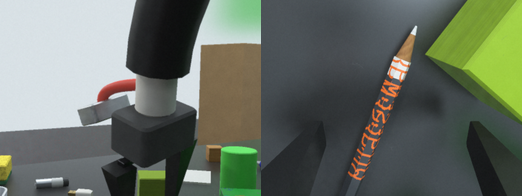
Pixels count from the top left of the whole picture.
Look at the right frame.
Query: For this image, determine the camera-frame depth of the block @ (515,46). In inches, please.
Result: 3.4in
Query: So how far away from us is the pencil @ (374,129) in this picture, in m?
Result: 0.124m
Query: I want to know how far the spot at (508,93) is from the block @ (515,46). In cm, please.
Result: 1.8cm
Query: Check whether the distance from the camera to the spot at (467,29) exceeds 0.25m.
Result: no
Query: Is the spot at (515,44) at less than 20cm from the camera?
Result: yes
